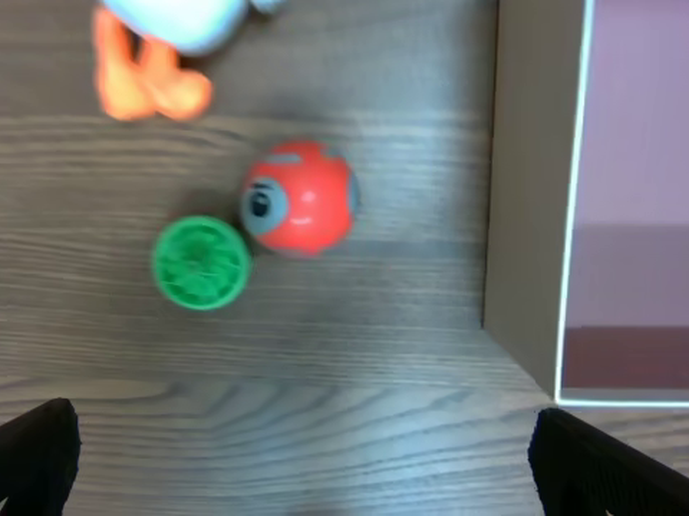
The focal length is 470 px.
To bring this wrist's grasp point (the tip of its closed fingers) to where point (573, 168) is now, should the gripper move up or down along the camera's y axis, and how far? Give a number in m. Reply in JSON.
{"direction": "up", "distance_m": 0.066}

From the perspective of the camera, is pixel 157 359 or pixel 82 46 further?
pixel 157 359

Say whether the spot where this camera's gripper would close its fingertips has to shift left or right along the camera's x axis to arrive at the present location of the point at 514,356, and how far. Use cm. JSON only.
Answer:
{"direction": "right", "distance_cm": 8.9}

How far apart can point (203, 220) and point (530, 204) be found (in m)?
0.16

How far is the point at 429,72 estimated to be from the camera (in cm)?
25.6

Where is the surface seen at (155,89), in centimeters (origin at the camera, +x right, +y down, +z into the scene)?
(-9.3, -8.3, 22.3)

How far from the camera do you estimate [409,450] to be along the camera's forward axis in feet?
0.97

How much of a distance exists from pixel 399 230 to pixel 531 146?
8.6 cm

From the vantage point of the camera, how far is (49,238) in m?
0.27

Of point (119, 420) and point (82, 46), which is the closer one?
point (82, 46)

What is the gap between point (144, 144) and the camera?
0.26m

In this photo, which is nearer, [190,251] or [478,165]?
[190,251]

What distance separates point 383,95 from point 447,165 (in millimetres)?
52

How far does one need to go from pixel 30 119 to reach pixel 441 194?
0.24 m

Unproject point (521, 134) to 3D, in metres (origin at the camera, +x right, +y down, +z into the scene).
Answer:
(0.080, -0.057, 0.219)

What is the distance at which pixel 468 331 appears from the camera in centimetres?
28.3

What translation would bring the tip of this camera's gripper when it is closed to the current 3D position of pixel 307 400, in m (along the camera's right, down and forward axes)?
(-0.015, 0.055, 0.193)

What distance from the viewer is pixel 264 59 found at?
25.1cm

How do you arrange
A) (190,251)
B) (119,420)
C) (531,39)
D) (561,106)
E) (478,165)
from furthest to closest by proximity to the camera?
(119,420), (478,165), (190,251), (531,39), (561,106)

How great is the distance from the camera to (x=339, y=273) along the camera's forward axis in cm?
27.4

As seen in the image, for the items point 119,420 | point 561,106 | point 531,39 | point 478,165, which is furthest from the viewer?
point 119,420

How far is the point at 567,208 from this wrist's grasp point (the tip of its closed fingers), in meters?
0.13

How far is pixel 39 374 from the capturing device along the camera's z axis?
11.01 inches

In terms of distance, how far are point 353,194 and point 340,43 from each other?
0.295ft

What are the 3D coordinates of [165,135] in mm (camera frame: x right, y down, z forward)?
(-101, -70, 257)

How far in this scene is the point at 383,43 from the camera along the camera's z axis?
252mm
